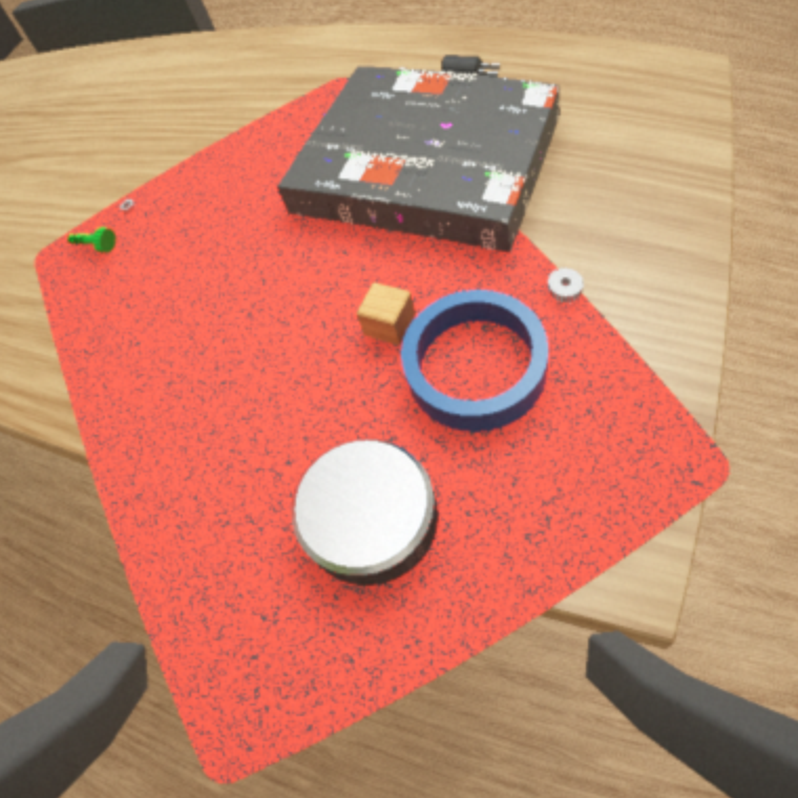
- measured depth of the cube near (387, 313): 46 cm
- approach-axis distance from the gripper tips to the can: 25 cm
- TCP lateral offset to the roll of tape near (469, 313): 9 cm to the right
- the cube near (387, 313) in-plane fingertip correction: 3 cm to the right; 12 cm up
